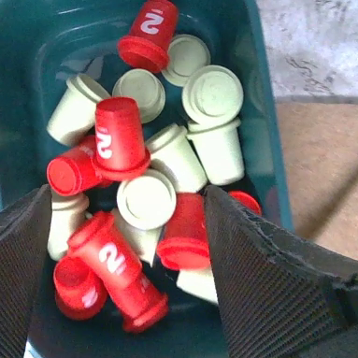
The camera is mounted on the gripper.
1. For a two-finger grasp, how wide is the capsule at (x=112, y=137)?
~1.1 inches
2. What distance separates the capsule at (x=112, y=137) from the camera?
~8.2 inches
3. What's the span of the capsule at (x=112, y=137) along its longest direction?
~1.9 inches
